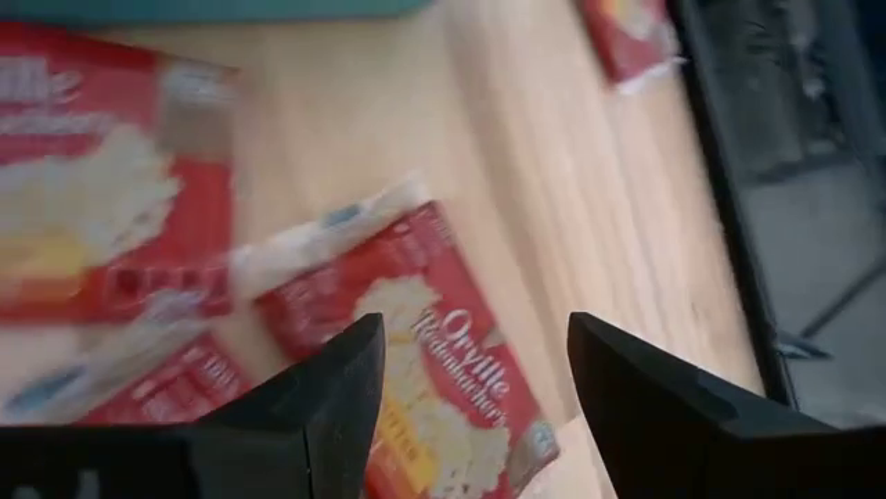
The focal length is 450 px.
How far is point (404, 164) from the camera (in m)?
0.24
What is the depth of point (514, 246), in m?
0.28
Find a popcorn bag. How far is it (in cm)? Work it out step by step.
Location: (115, 110)
Edges: (117, 45), (117, 320)
Apparent size = 320 - 45 = 275 px
True size ≈ 10.5 cm
Distance from the camera = focal length · true size / apparent size = 450 · 10.5 / 275 = 17.2 cm
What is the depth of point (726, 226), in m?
0.42
